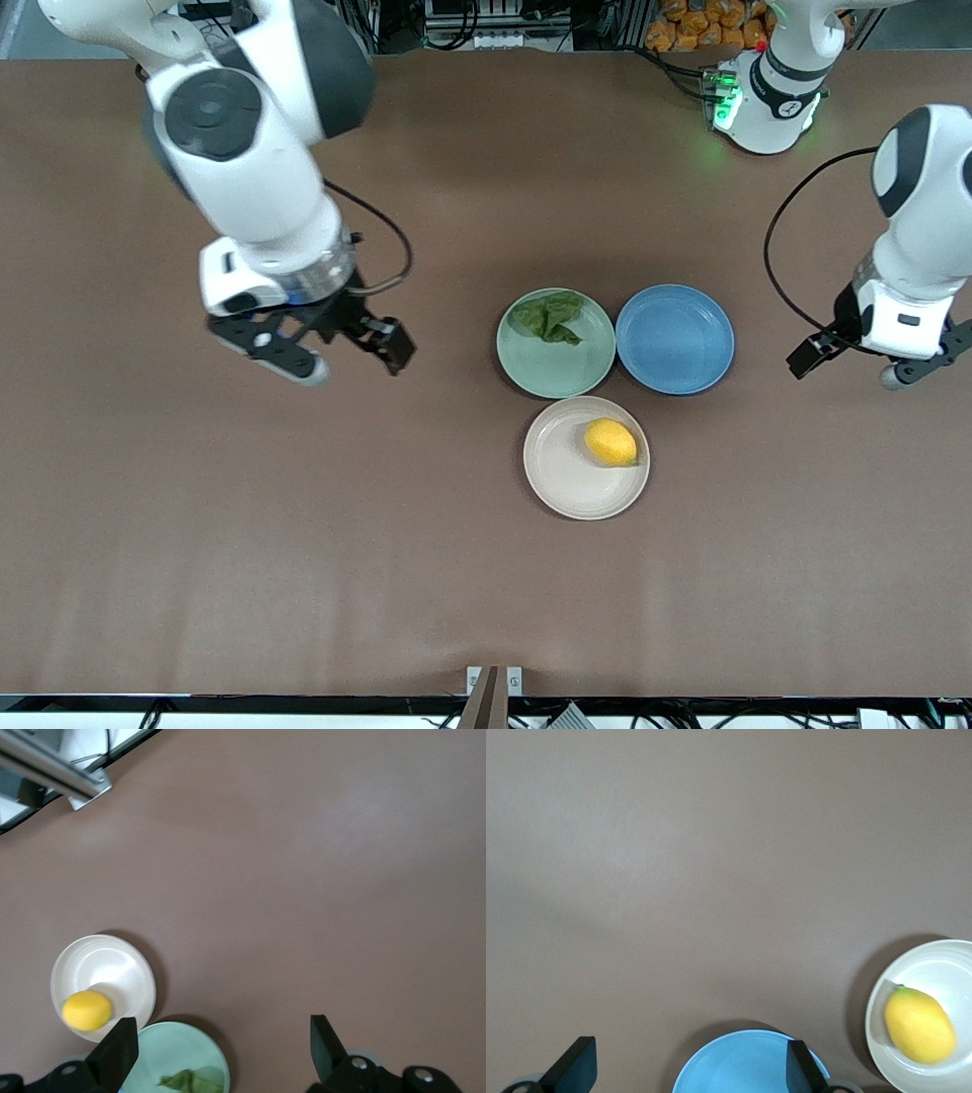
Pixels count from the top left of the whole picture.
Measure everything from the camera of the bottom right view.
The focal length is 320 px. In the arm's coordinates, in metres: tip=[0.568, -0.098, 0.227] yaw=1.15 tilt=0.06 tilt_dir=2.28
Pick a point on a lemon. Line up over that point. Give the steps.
Lemon: at (919, 1025)
Spot straight below the gripper: (699, 978)
Gap right in the image ≈ 0.240 m
Gap up in the image ≈ -0.049 m
Image right, in the arm's axes = (cos(yaw), sin(yaw)) = (cos(1.15), sin(1.15)) = (0.408, 0.913)
Image up, in the arm's axes = (-sin(yaw), cos(yaw)) = (-0.913, 0.408)
Move = gap right × image right + gap up × image up = 0.240 × (0.408, 0.913) + (-0.049) × (-0.913, 0.408) = (0.143, 0.199) m
New position = tip + move = (0.568, -0.098) + (0.143, 0.199) = (0.711, 0.101) m
Distance to move = √(0.143² + 0.199²) = 0.245 m
Lined up before moving (within 0.02 m)? 0.245 ≥ 0.02, so no
